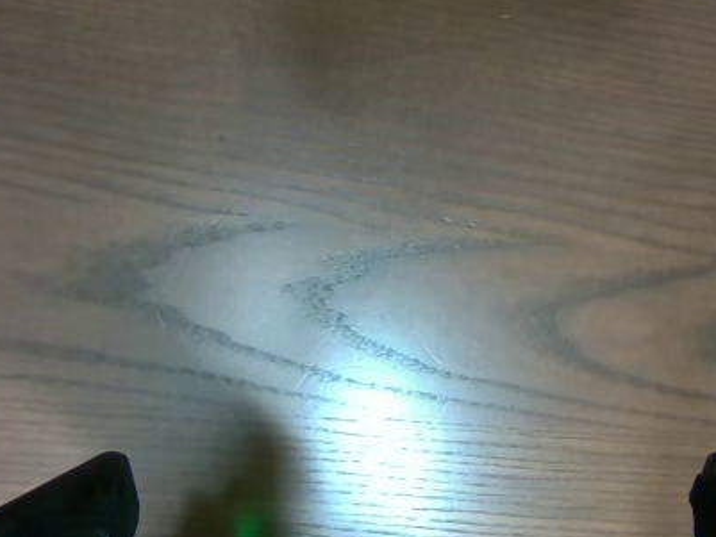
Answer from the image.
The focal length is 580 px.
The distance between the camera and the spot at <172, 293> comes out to 27.3 cm.
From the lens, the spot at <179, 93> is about 25.1 cm away.
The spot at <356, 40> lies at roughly 24.7 cm from the camera.
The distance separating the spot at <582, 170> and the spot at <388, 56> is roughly 10.2 cm.
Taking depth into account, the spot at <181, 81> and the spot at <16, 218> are 9.4 cm apart.
